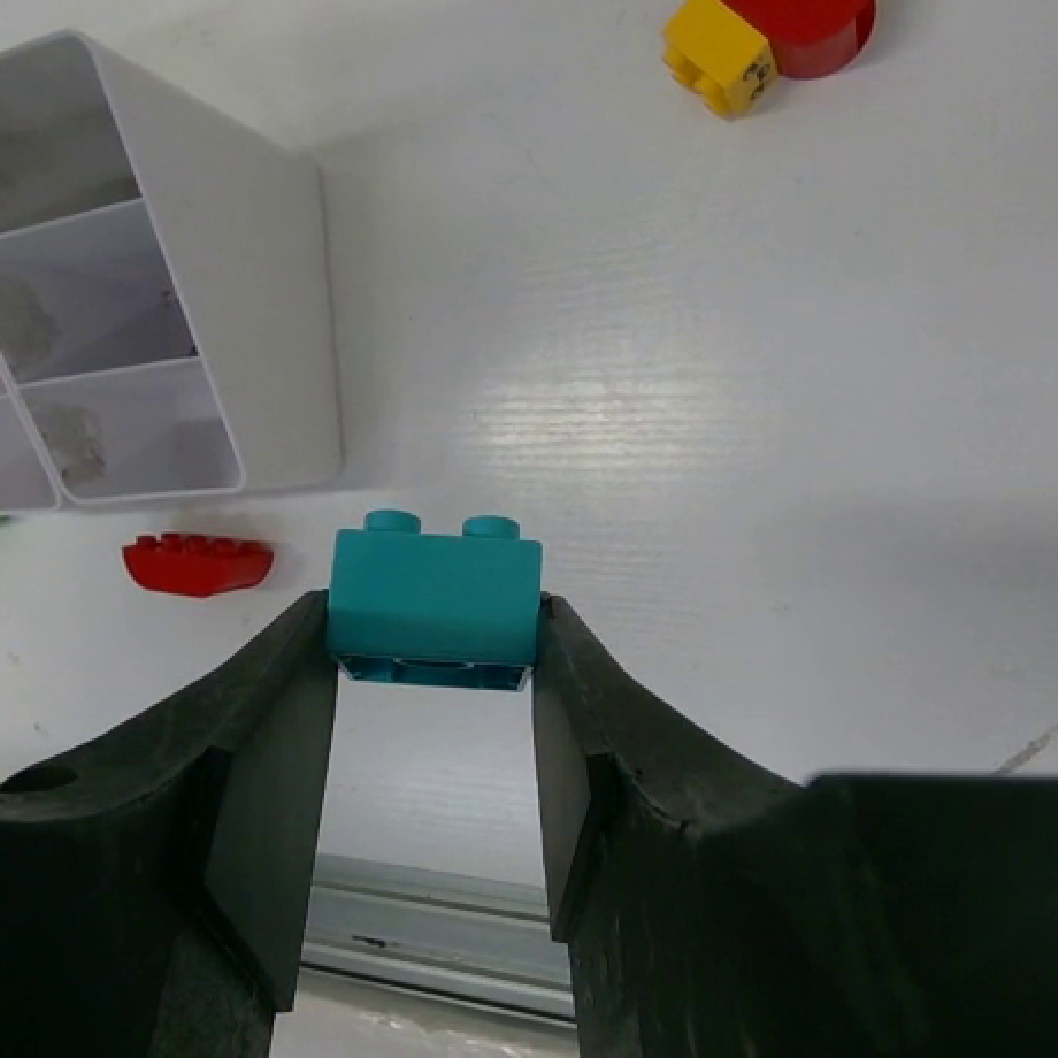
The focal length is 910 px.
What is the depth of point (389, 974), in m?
0.409
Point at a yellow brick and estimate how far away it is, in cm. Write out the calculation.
Position in the image: (716, 56)
Edges: (675, 18), (762, 93)
Span in the image = √((762 - 675)² + (93 - 18)²) = 115 px
Physical span ≈ 4.0 cm
Distance = focal length × physical span / span in the image = 910 × 4.0 / 115 = 31.7 cm
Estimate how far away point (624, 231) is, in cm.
34.1
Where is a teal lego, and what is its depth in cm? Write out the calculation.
Position in the image: (431, 610)
Edges: (329, 592), (538, 606)
Span in the image = √((538 - 329)² + (606 - 592)²) = 209 px
Physical span ≈ 3.1 cm
Distance = focal length × physical span / span in the image = 910 × 3.1 / 209 = 13.5 cm
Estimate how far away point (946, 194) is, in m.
0.296
